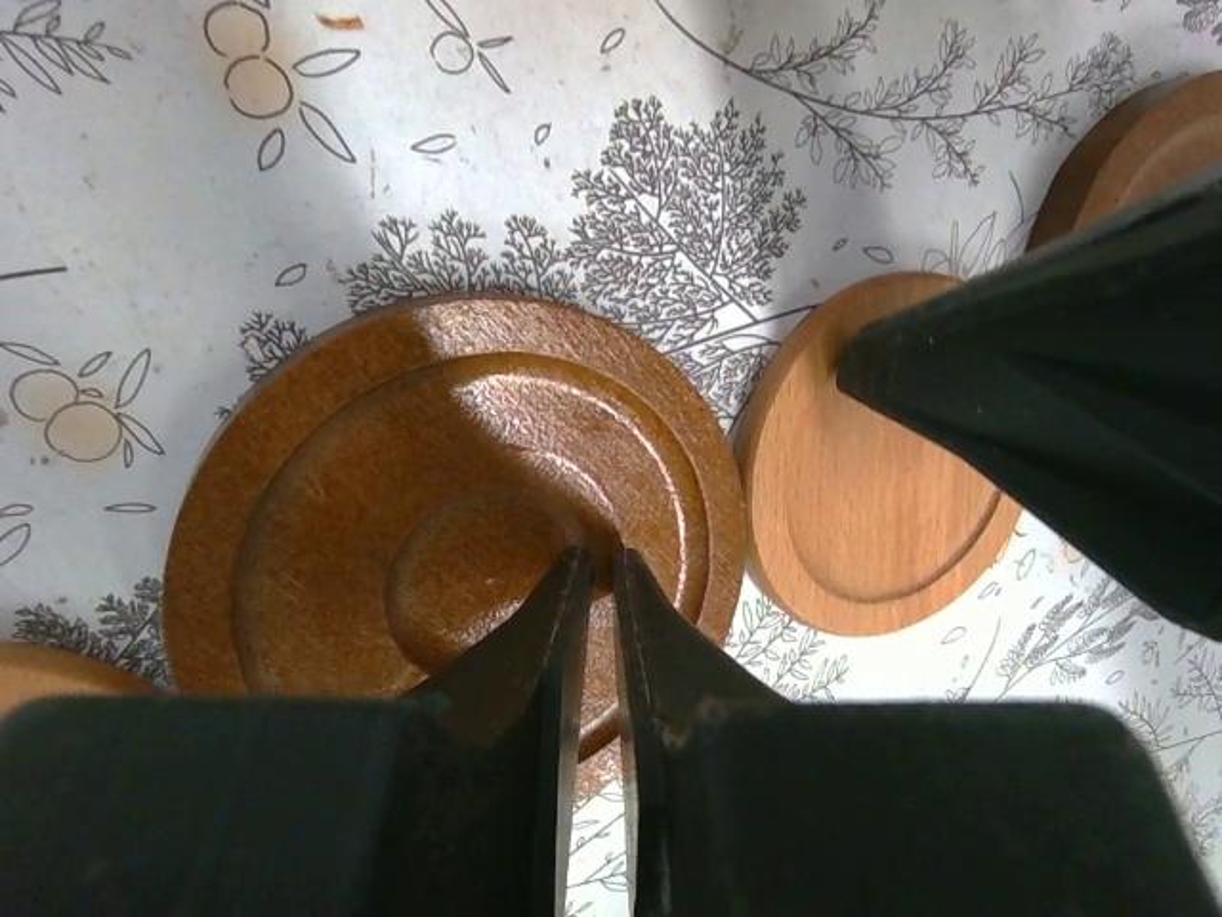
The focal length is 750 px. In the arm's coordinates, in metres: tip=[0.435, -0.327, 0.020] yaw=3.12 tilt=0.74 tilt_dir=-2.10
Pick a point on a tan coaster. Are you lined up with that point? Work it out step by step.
Tan coaster: at (875, 526)
Spot straight below the gripper: (580, 547)
Gap right in the picture ≈ 0.073 m
Gap up in the picture ≈ -0.002 m
Picture right, in the arm's axes = (cos(yaw), sin(yaw)) = (cos(3.12), sin(3.12)) = (-1.000, 0.022)
Picture up, in the arm's axes = (-sin(yaw), cos(yaw)) = (-0.022, -1.000)
Move = gap right × picture right + gap up × picture up = 0.073 × (-1.000, 0.022) + (-0.002) × (-0.022, -1.000) = (-0.073, 0.004) m
Target = tip + move = (0.435, -0.327) + (-0.073, 0.004) = (0.362, -0.323) m
Length of the move = √((-0.073)² + 0.004²) = 0.073 m
Lined up (within 0.02 m)? 0.073 ≥ 0.02, so no
